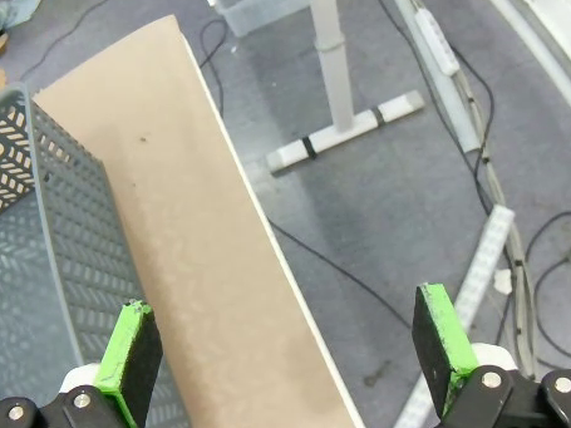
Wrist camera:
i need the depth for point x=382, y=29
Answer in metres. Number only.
1.46
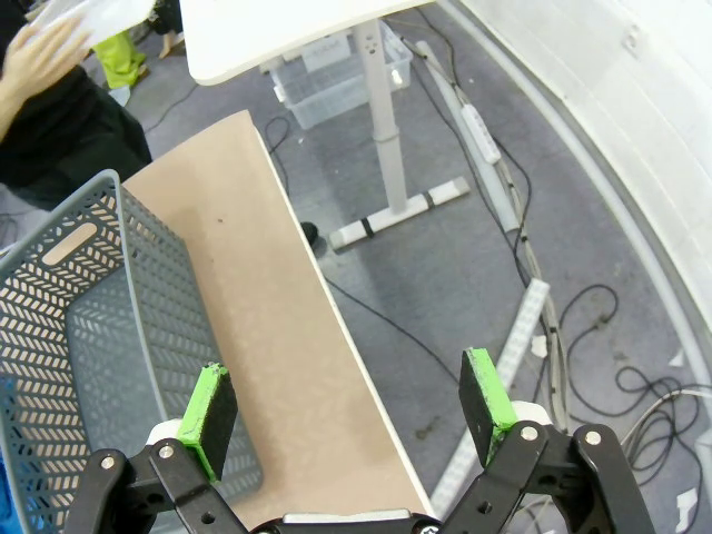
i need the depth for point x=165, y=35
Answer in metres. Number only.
1.88
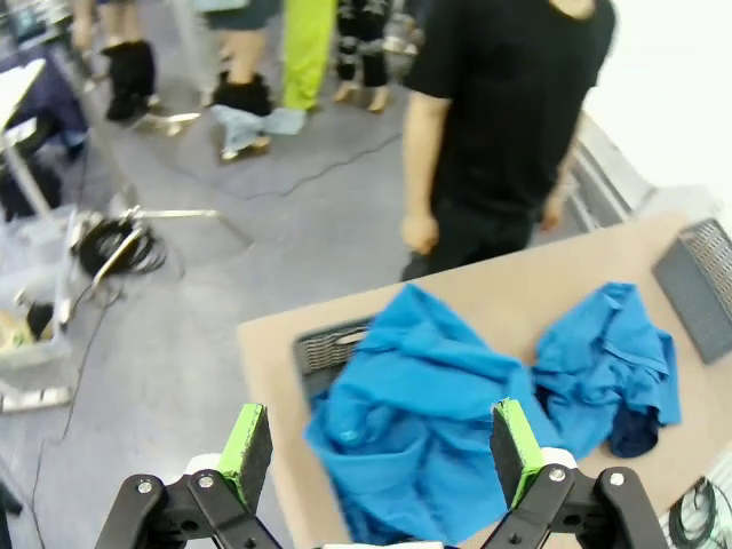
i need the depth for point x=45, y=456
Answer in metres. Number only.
1.15
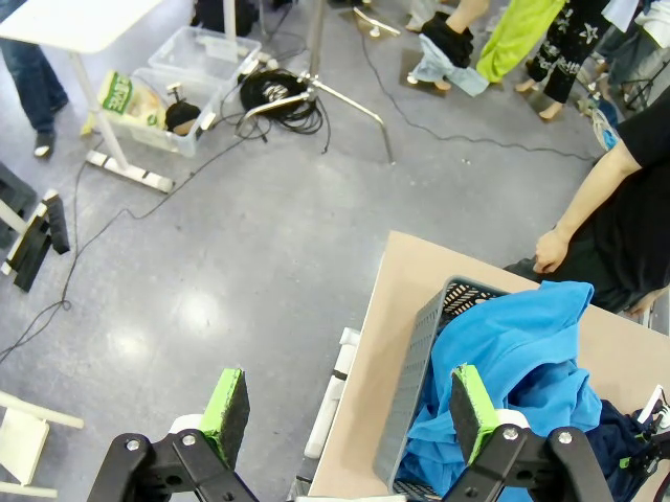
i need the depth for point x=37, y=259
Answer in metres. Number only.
1.29
